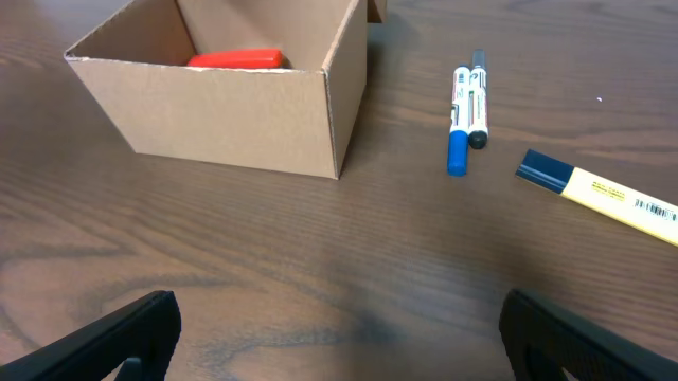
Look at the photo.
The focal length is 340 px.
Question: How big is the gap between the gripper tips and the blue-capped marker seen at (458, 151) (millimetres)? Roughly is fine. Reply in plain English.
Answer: The gap from the gripper tips to the blue-capped marker seen at (458, 151) is around 209 millimetres.

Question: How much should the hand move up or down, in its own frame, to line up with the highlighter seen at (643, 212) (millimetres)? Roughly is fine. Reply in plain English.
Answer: The gripper's vertical error to the highlighter seen at (643, 212), expressed in its own frame, is 36 millimetres down.

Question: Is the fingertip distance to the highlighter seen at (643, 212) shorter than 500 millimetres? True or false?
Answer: True.

